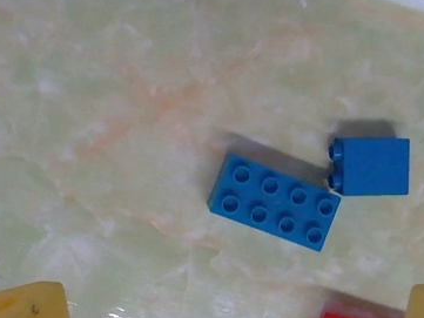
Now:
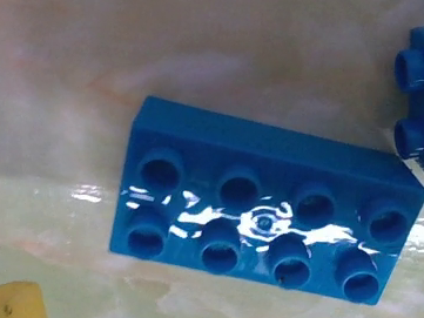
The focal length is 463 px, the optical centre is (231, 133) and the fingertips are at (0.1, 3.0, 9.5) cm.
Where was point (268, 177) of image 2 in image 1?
[282, 182]
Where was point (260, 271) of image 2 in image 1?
[274, 225]
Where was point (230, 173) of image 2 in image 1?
[269, 177]
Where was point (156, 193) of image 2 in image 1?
[238, 183]
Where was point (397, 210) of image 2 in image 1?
[330, 202]
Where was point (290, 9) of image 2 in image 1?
[289, 124]
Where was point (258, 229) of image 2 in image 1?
[276, 205]
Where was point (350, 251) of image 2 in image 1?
[311, 221]
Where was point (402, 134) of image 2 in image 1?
[331, 177]
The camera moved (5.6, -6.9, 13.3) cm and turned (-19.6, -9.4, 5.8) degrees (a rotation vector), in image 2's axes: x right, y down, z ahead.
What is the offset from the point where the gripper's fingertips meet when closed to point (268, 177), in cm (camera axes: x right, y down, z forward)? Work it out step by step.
Same point in image 1: (282, 182)
Lens distortion: small
With the camera's turn undone = (282, 182) rotated by (19.6, 9.4, -5.8) degrees = (361, 10)
Disparity in y = 10 - 177 = -167 px
Pixels from centre = 10 - 133 = -123 px
Depth = (focal length · move down - pixels from centre · move ahead) / disparity = (463 · (-6.9) - (-123) · 13.3) / (-167) = (-3194.7 - (-1635.9)) / (-167) = -1558.8 / (-167) = 9.3 cm
Right of the camera = (x - centre x) · depth / focal length = (268 - 231) · 9.3 / 463 = 0.7 cm
Down from the camera = (y - centre y) · depth / focal length = (177 - 133) · 9.3 / 463 = 0.9 cm
From the fingertips = (right, down, depth) - fingertips = (0.7, 0.9, 9.3) - (0.1, 3.0, 9.5) = (0.6, -2.1, -0.2) cm
Would the fingertips close on that exact spot? no
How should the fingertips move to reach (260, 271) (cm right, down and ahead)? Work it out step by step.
Same point in image 1: (274, 225)
Lens distortion: small
With the camera's turn undone = (274, 225) rotated by (19.6, 9.4, -5.8) degrees = (354, 56)
Disparity in y = 56 - 271 = -215 px
Pixels from centre = 56 - 133 = -77 px
Depth = (focal length · move down - pixels from centre · move ahead) / disparity = (463 · (-6.9) - (-77) · 13.3) / (-215) = (-3194.7 - (-1024.1)) / (-215) = -2170.6 / (-215) = 10.1 cm
Right of the camera = (x - centre x) · depth / focal length = (260 - 231) · 10.1 / 463 = 0.6 cm
Down from the camera = (y - centre y) · depth / focal length = (271 - 133) · 10.1 / 463 = 3.0 cm
From the fingertips = (right, down, depth) - fingertips = (0.6, 3.0, 10.1) - (0.1, 3.0, 9.5) = (0.5, 0.0, 0.6) cm
Would the fingertips close on that exact spot? yes
